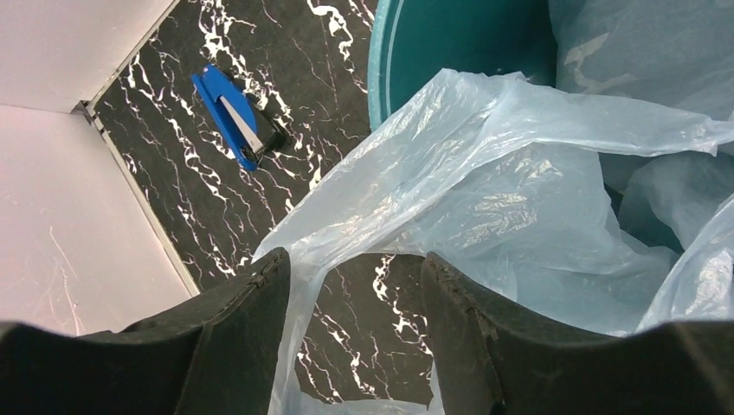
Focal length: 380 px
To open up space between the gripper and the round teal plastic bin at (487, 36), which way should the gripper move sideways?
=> Left.
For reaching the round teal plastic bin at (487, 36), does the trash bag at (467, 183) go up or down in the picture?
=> Up.
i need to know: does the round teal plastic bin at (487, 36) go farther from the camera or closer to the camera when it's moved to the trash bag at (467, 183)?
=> Closer.
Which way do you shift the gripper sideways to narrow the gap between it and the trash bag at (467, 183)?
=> Right.
